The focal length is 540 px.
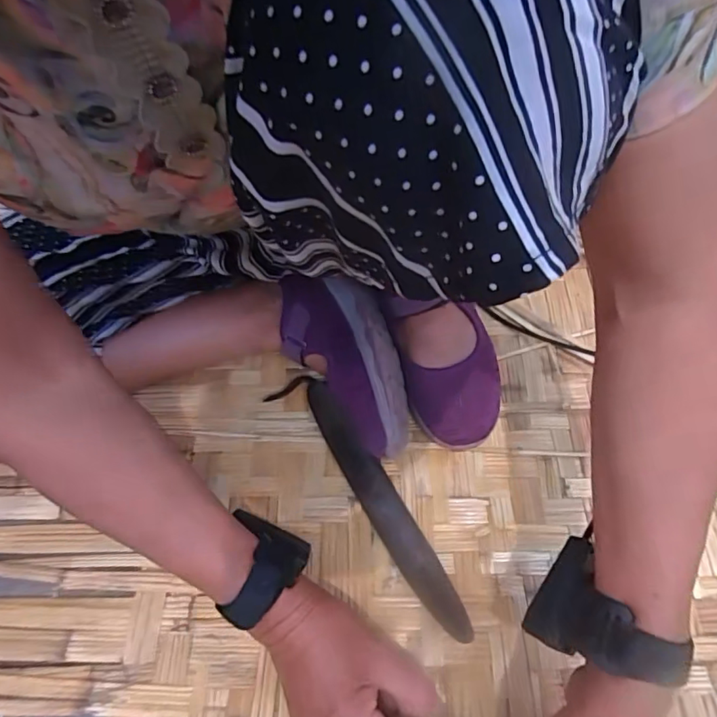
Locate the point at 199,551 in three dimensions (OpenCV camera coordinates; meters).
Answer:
(-0.101, 0.122, 0.341)

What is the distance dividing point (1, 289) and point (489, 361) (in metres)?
0.40

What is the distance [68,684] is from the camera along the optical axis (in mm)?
416

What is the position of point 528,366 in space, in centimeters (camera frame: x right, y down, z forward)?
(17.7, 0.9, 56.0)

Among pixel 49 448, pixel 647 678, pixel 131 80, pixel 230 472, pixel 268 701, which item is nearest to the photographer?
pixel 131 80

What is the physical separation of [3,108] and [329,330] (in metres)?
0.32

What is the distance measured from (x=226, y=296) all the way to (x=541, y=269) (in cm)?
44.1

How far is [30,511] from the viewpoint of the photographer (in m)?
0.49

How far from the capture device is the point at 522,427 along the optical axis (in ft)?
1.73

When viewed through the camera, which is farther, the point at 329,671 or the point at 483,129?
the point at 329,671

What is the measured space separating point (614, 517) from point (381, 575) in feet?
0.72

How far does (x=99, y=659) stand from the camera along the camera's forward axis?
0.43 metres

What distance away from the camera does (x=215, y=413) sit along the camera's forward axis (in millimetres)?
543

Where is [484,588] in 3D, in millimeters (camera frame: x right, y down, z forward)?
(105, 192, 449)

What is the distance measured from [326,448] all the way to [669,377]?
0.32 meters

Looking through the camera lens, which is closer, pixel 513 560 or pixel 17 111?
pixel 17 111

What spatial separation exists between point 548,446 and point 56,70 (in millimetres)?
474

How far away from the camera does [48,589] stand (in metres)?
0.46

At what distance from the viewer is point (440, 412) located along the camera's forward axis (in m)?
0.51

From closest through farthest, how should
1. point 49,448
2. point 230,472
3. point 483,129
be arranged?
point 483,129 < point 49,448 < point 230,472

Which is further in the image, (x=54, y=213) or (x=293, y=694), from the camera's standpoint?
(x=293, y=694)

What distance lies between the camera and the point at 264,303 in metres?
0.55

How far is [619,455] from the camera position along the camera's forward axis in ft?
0.99
